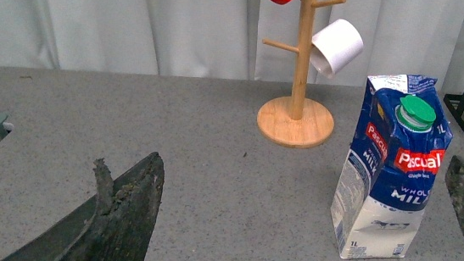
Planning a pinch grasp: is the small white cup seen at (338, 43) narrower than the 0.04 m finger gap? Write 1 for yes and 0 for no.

0

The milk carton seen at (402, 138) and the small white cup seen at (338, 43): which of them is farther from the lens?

The small white cup.

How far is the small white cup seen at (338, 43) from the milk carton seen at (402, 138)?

0.253 m.

